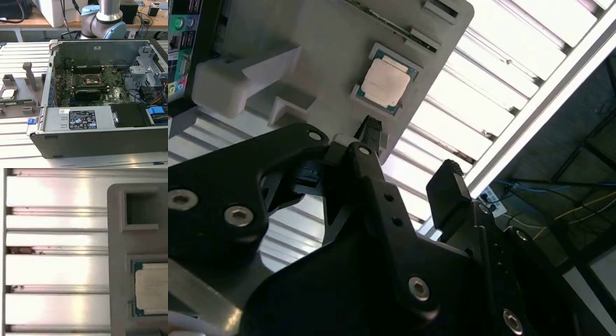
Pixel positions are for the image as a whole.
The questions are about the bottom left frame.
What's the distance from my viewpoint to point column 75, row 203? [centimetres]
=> 33.9 centimetres.
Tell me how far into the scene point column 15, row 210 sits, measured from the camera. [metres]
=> 0.350 metres.
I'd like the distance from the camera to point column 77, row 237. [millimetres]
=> 342 millimetres.
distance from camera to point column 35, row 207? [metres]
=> 0.347 metres.
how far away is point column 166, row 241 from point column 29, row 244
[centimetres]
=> 13.9 centimetres.
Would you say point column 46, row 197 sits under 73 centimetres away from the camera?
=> Yes.
